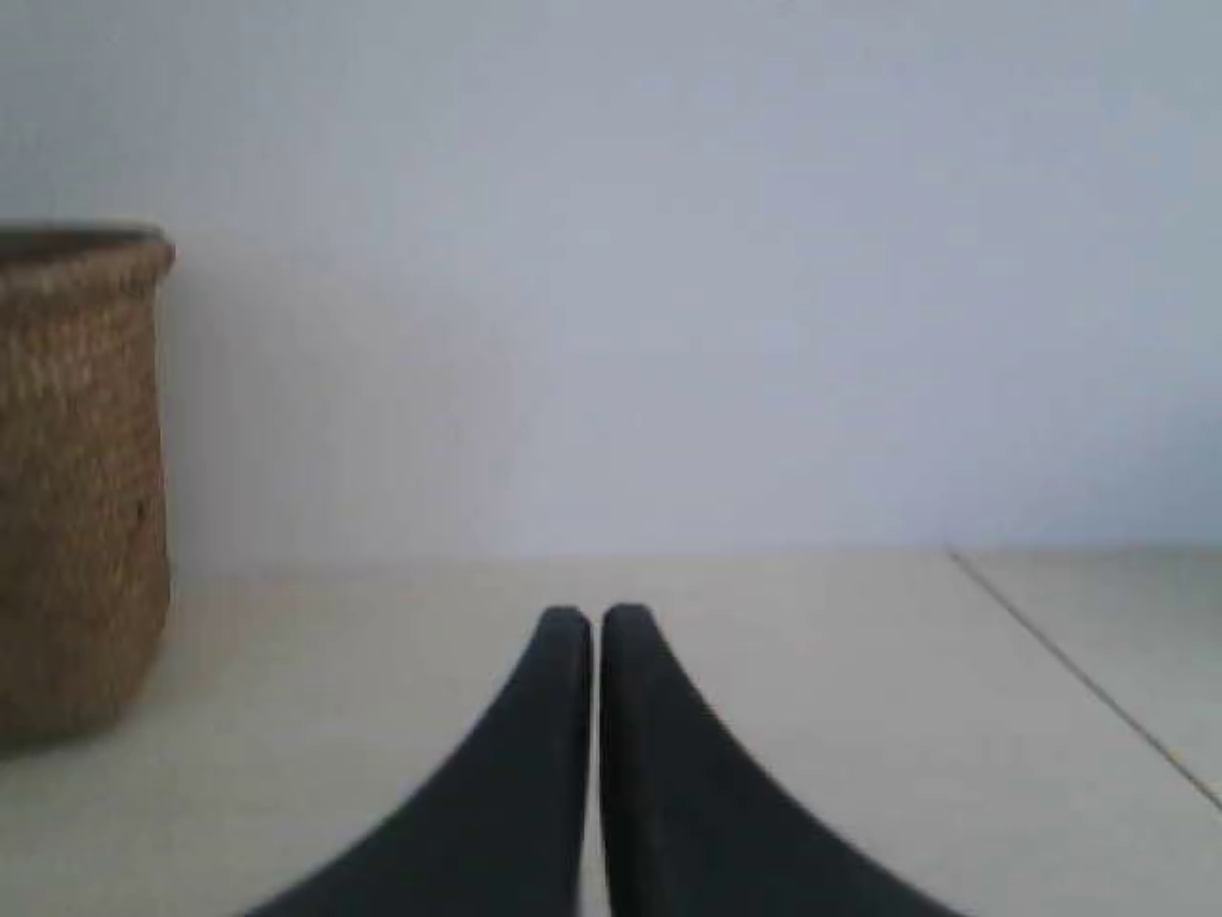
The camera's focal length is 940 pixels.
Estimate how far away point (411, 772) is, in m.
0.48
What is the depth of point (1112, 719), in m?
0.52
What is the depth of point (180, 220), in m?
0.60
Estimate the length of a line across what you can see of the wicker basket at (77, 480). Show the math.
Actual size ≈ 29.7 cm
Edge pixels: (87, 226), (87, 732)
Size in pixels = 732 - 226 = 506 px
